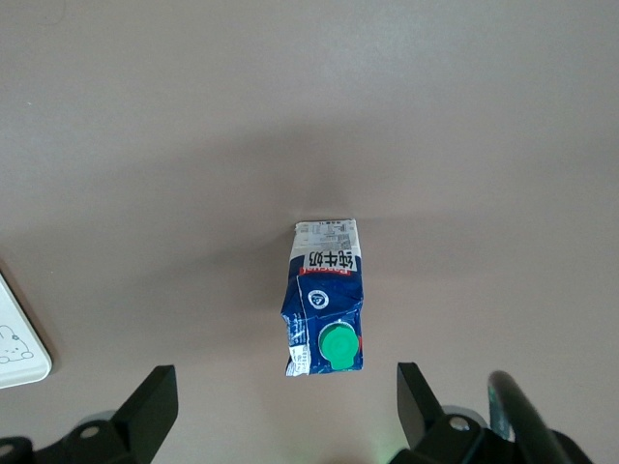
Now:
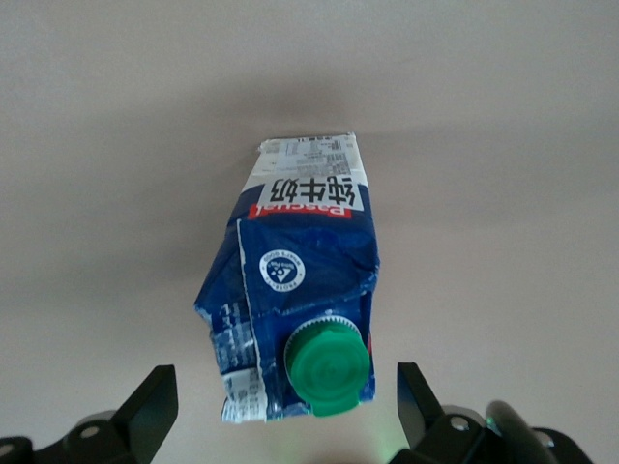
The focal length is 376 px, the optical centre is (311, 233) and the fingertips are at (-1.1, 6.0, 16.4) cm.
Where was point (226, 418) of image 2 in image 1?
[289, 372]
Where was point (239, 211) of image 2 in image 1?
[293, 270]
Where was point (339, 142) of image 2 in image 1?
[345, 225]
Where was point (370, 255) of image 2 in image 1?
[358, 293]
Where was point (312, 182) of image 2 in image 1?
[330, 254]
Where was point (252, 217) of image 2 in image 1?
[302, 274]
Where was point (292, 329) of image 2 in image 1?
[323, 326]
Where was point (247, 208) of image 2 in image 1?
[297, 269]
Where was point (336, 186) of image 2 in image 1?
[343, 257]
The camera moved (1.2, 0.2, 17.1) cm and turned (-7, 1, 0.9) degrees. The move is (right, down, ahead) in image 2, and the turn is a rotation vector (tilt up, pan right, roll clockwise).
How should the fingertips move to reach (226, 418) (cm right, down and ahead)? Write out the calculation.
Match in image 1: (289, 372)
Lens distortion: small
Without the rotation = (289, 372) rotated by (7, -1, -0.9) degrees = (285, 322)
Parallax in y = 322 − 418 = -96 px
Pixels from centre = 322 − 233 = 89 px
Depth = (focal length × move down − pixels from centre × move ahead) ÷ parallax = (376 × 0.2 − 89 × 17.1) ÷ (-96) = (75.2 − 1521.9) ÷ (-96) = -1446.7 ÷ (-96) = 15.1 cm
Right of the camera = (x − centre x) × depth ÷ focal length = (226 − 311) × 15.1 ÷ 376 = -3.4 cm
Down from the camera = (y − centre y) × depth ÷ focal length = (418 − 233) × 15.1 ÷ 376 = 7.4 cm
From the fingertips = (right, down, depth) − fingertips = (-3.4, 7.4, 15.1) − (-1.1, 6.0, 16.4) = (-2.3, 1.4, -1.3) cm
Between the fingers? maybe
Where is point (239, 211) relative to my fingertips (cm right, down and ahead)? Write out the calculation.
Match in image 1: (293, 270)
Lens distortion: small
Without the rotation = (293, 270) rotated by (7, -1, -0.9) degrees = (287, 224)
Parallax in x = 287 − 239 = 48 px
Pixels from centre = 287 − 311 = -24 px
Depth = (focal length × move right − pixels from centre × move ahead) ÷ parallax = (376 × 1.2 − (-24) × 17.1) ÷ 48 = (451.2 − (-410.4)) ÷ 48 = 861.6 ÷ 48 = 17.9 cm
Right of the camera = (x − centre x) × depth ÷ focal length = (239 − 311) × 17.9 ÷ 376 = -3.4 cm
Down from the camera = (y − centre y) × depth ÷ focal length = (211 − 233) × 17.9 ÷ 376 = -1.0 cm
From the fingertips = (right, down, depth) − fingertips = (-3.4, -1.0, 17.9) − (-1.1, 6.0, 16.4) = (-2.3, -7.0, 1.5) cm
Between the fingers? no
